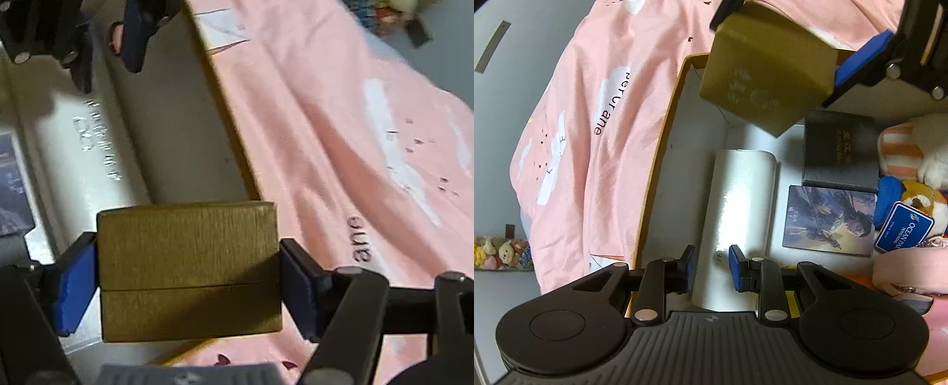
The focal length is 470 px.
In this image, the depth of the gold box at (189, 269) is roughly 0.13 metres.
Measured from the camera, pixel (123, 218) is 0.13 metres away.
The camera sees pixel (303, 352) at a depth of 0.38 metres.
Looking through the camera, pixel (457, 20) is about 1.80 metres away.
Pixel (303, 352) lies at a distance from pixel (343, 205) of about 0.16 metres.
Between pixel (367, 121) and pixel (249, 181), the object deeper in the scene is pixel (367, 121).
